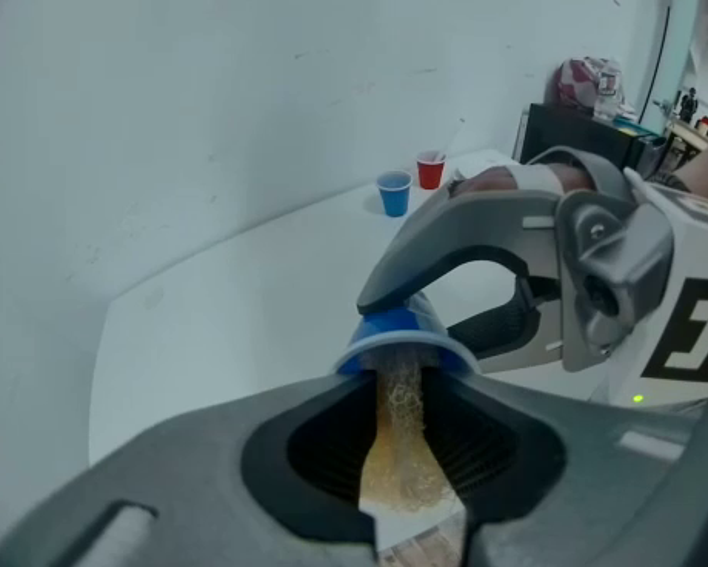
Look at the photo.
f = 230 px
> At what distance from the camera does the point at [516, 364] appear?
Around 105 mm.
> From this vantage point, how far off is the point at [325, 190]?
Around 545 mm.
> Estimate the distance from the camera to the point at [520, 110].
Around 516 mm.
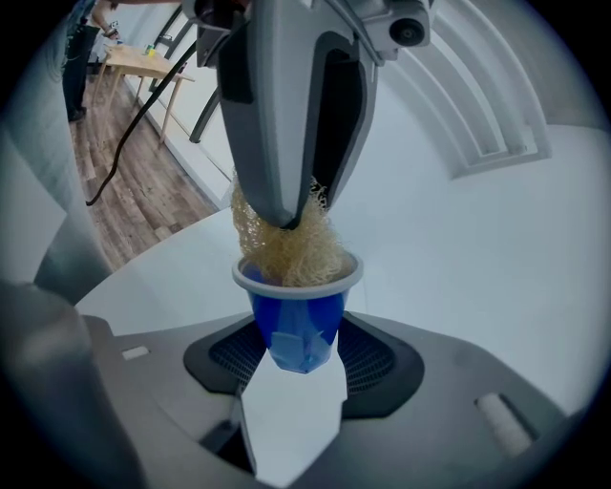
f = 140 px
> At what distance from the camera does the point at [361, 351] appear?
Around 63 mm.
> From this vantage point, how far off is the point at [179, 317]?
Around 145 mm.
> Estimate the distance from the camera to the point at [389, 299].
Around 508 mm.
